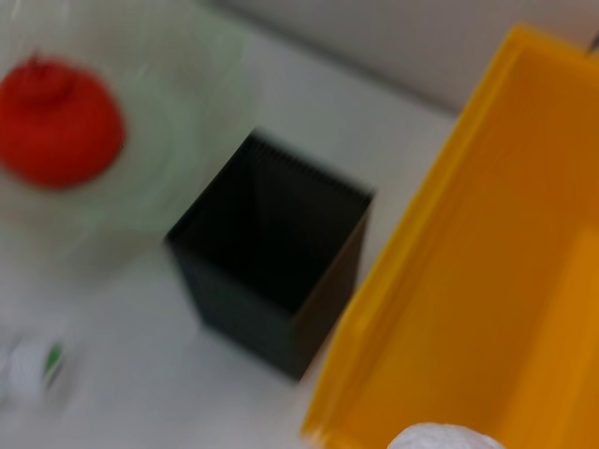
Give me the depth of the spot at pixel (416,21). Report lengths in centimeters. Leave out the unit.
40.5
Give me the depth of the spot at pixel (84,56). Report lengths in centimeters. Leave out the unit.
43.1
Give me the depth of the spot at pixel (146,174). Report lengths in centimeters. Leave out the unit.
39.5
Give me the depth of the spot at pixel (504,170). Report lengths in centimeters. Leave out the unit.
38.2
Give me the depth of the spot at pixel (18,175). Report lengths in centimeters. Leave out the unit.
37.6
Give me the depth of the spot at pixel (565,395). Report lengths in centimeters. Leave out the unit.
32.5
